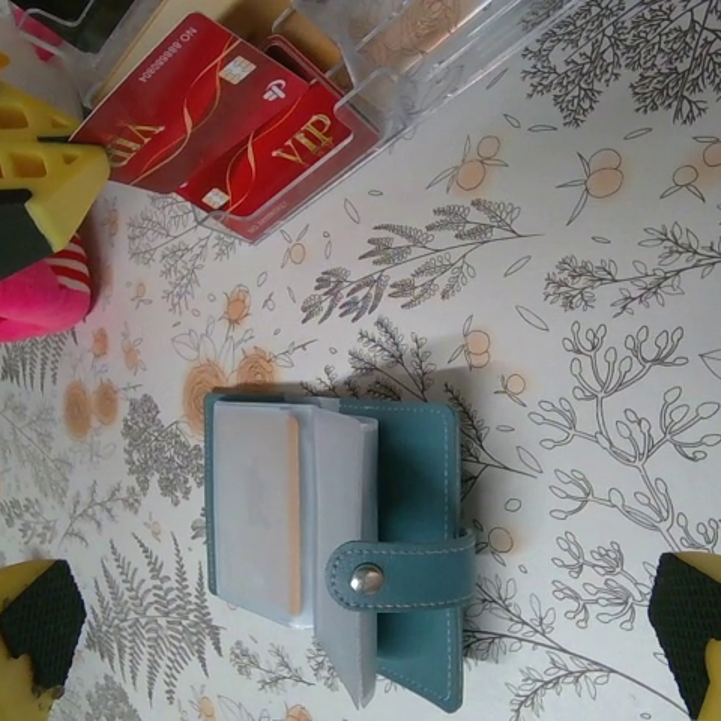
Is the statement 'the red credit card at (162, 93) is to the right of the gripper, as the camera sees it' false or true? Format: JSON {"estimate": "false"}
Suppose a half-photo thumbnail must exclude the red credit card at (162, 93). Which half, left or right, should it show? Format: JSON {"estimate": "right"}
